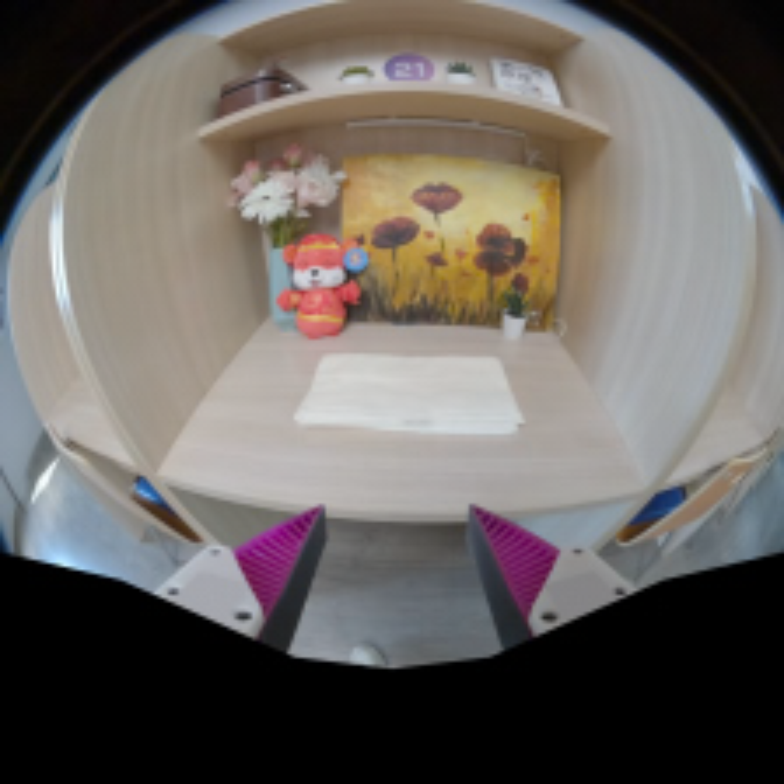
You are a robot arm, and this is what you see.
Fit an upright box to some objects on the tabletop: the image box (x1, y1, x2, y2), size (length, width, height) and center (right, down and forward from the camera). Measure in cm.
1. folded white cloth: [294, 354, 525, 434]; [33.8, 18.4, 1.6]; [3.2, -0.4, 50.1] cm

